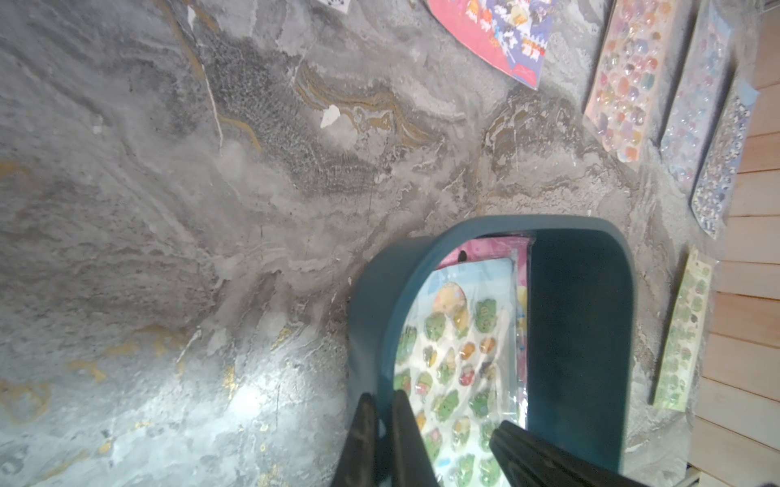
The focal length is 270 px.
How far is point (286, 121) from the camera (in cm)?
12.6
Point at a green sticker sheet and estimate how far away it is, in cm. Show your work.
Position in the image: (683, 339)
Endpoints: (669, 408), (701, 254)
Size in pixels = sqrt((701 - 669)^2 + (408 - 254)^2) = 157 px
True size ≈ 19.5 cm
Distance from the camera = focal length * true size / size in pixels = 270 * 19.5 / 157 = 33.5 cm
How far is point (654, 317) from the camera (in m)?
0.319
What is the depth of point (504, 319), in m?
0.182
